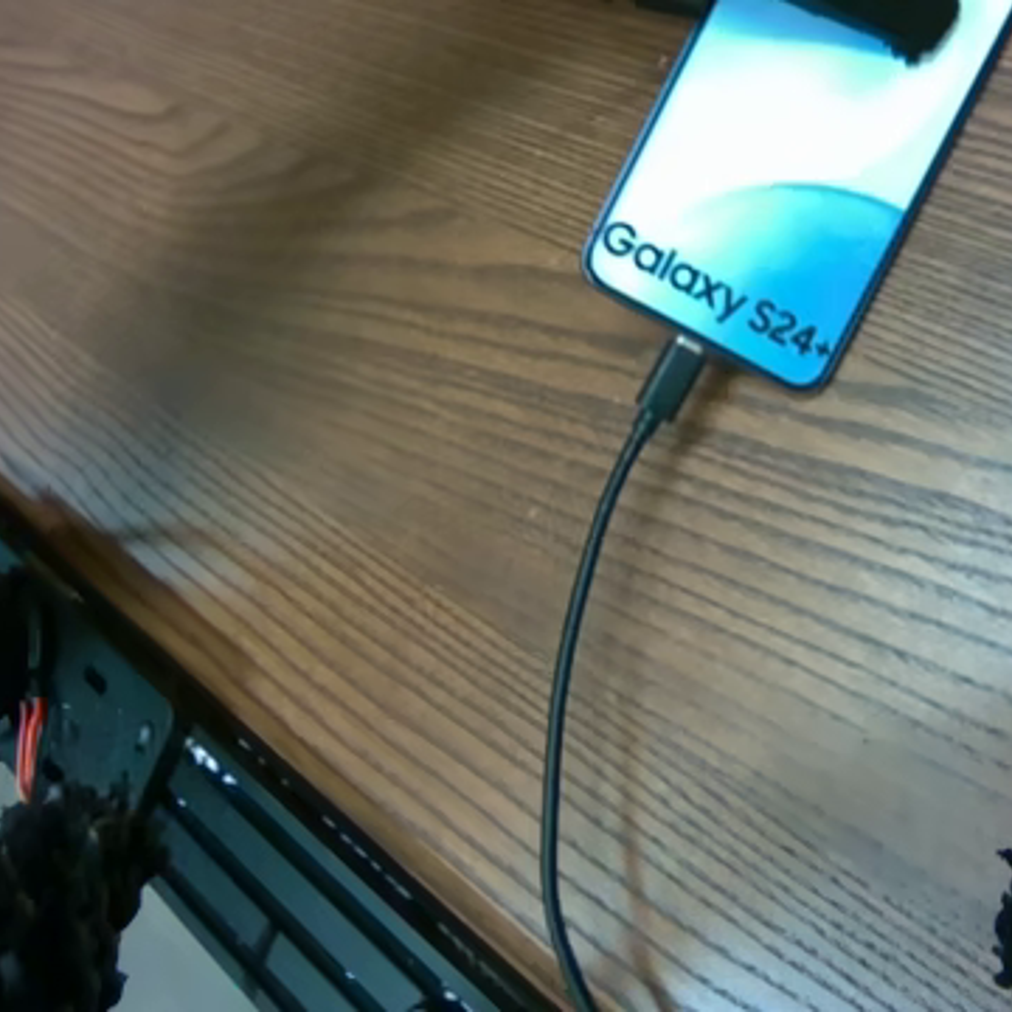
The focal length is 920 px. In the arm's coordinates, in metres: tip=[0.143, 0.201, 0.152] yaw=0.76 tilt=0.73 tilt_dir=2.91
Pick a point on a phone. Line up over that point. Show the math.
Phone: pixel (791, 150)
Where the gripper would land: (857, 725)
Offset right in the picture: about -0.011 m
Offset up in the picture: about 0.162 m
Picture right, in the arm's axes = (cos(yaw), sin(yaw)) = (cos(0.76), sin(0.76)) = (0.725, 0.689)
Picture up, in the arm's axes = (-sin(yaw), cos(yaw)) = (-0.689, 0.725)
Move = offset right * picture right + offset up * picture up = -0.011 * (0.725, 0.689) + 0.162 * (-0.689, 0.725) = (-0.120, 0.110) m
New position = tip + move = (0.143, 0.201) + (-0.120, 0.110) = (0.023, 0.311) m
Length of the move = sqrt((-0.120)^2 + 0.110^2) = 0.163 m
Lined up already (within 0.02 m)? 0.163 >= 0.02, so no
